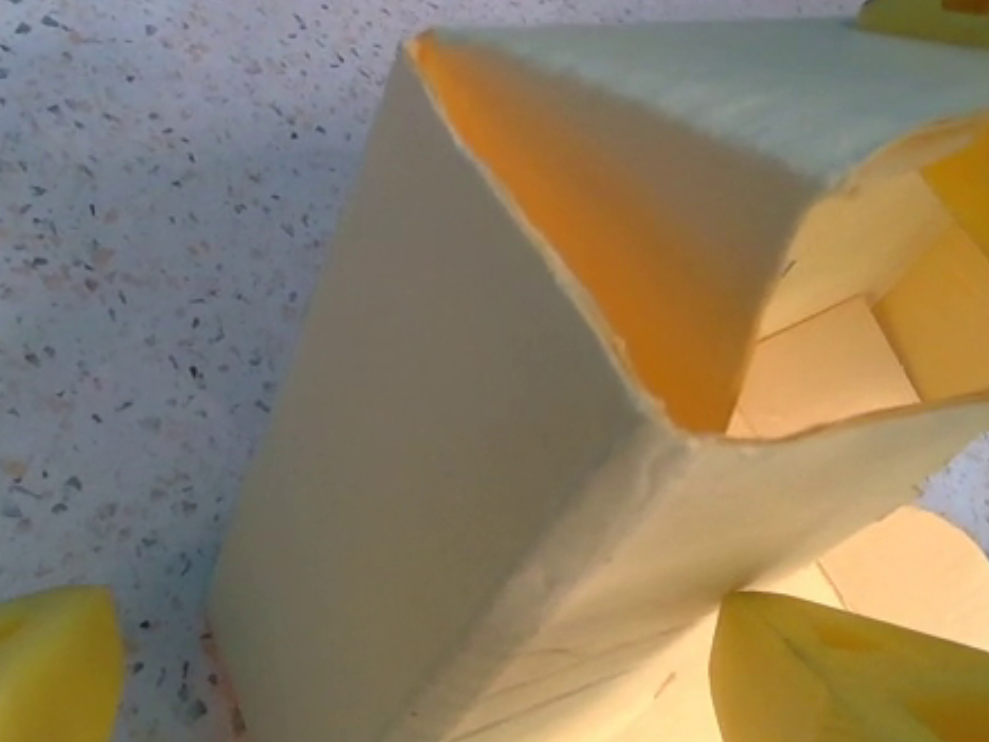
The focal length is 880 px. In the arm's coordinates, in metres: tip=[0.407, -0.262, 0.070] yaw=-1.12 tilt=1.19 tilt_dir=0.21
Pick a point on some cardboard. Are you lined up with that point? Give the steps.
Cardboard: pixel (500, 507)
Going straight down, the gripper lands at: (414, 635)
Gap right in the picture ≈ -0.009 m (as if seen from straight overhead; perspective puts the point's pixel right of the landing spot)
Gap up in the picture ≈ 0.001 m
Picture right, in the arm's axes = (cos(yaw), sin(yaw)) = (cos(-1.12), sin(-1.12)) = (0.436, -0.900)
Picture up, in the arm's axes = (-sin(yaw), cos(yaw)) = (0.900, 0.436)
Move = gap right × picture right + gap up × picture up = -0.009 × (0.436, -0.900) + 0.001 × (0.900, 0.436) = (-0.003, 0.009) m
Goal = tip + move = (0.407, -0.262) + (-0.003, 0.009) = (0.404, -0.253) m
Length of the move = √((-0.003)² + 0.009²) = 0.009 m
Lined up (within 0.02 m)? 0.009 < 0.02, so yes
